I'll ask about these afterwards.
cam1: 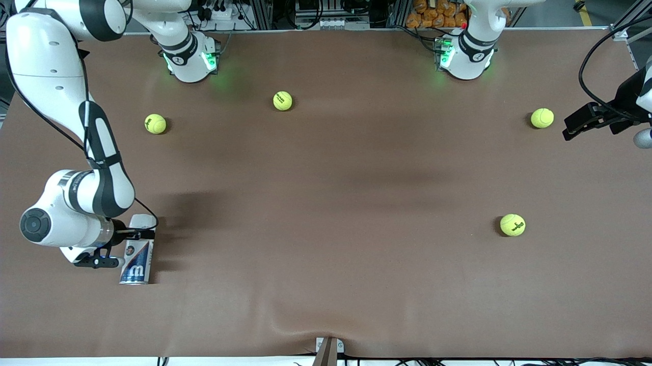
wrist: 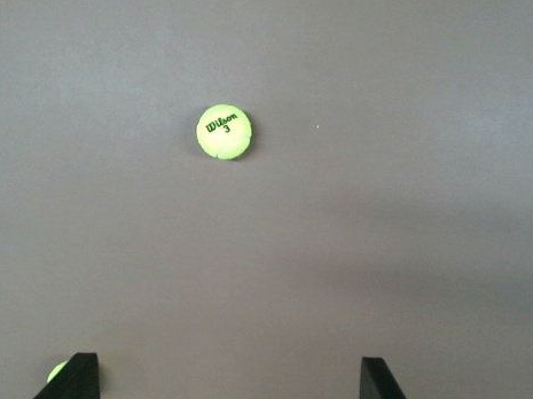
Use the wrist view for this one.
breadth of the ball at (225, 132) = 69 millimetres
